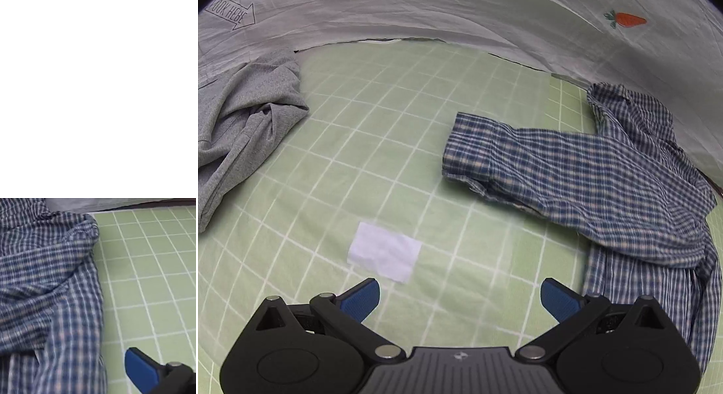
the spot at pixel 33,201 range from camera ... 42.1 centimeters
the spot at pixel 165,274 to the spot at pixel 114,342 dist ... 12.9 centimeters
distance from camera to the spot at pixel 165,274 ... 34.0 centimeters
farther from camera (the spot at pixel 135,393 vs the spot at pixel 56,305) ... the spot at pixel 56,305
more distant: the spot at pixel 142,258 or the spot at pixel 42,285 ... the spot at pixel 142,258
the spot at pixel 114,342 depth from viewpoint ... 27.3 centimeters
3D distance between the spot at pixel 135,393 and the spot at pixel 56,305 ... 12.2 centimeters
